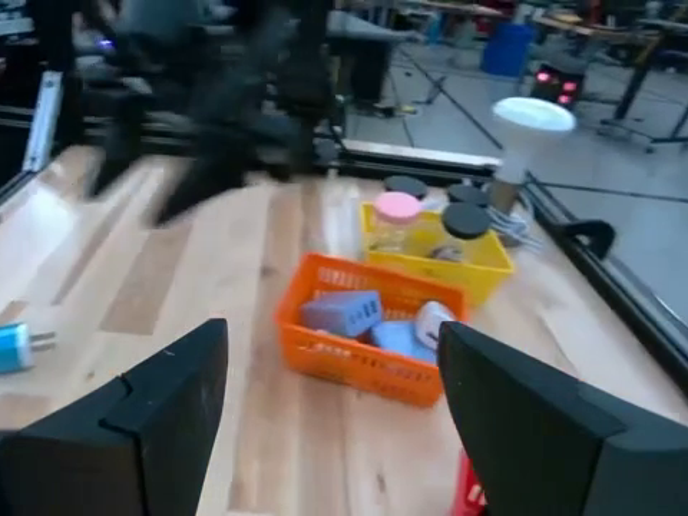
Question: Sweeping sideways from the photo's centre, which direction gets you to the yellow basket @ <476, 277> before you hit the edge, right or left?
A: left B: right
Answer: B

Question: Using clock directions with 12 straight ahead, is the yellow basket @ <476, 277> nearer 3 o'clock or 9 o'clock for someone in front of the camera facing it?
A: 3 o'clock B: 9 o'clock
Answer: B

